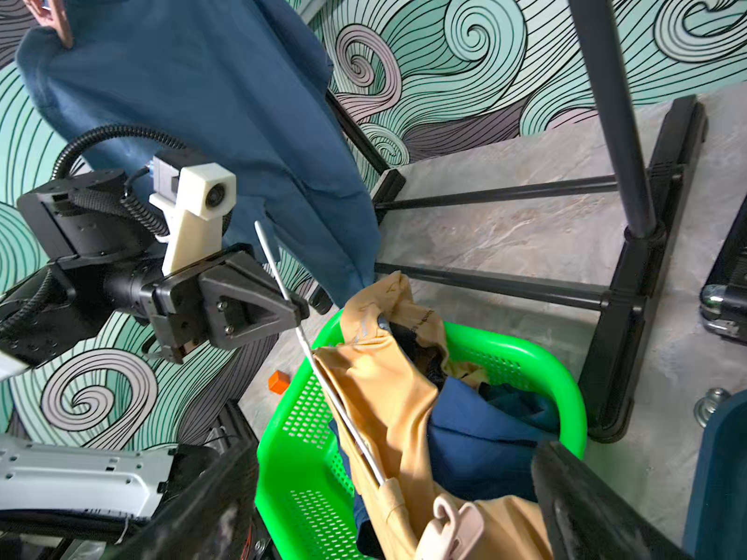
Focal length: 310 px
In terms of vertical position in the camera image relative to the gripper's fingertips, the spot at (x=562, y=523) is further down.
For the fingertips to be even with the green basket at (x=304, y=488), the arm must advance 19.8 centimetres.
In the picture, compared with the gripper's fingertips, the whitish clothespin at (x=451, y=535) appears lower.
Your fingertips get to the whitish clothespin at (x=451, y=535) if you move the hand 3.2 centimetres right, 10.2 centimetres down and 3.1 centimetres forward.
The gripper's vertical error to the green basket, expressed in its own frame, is 34.2 centimetres down.
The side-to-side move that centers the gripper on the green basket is 11.7 centimetres left.
